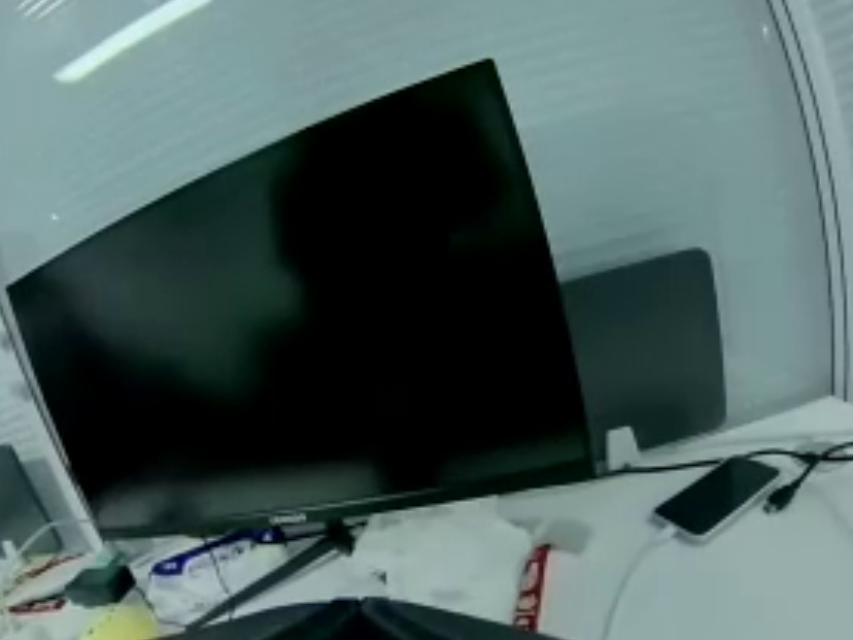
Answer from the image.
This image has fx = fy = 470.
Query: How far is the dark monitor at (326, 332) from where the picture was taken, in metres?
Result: 0.42 m
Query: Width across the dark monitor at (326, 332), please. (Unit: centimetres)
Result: 36 cm
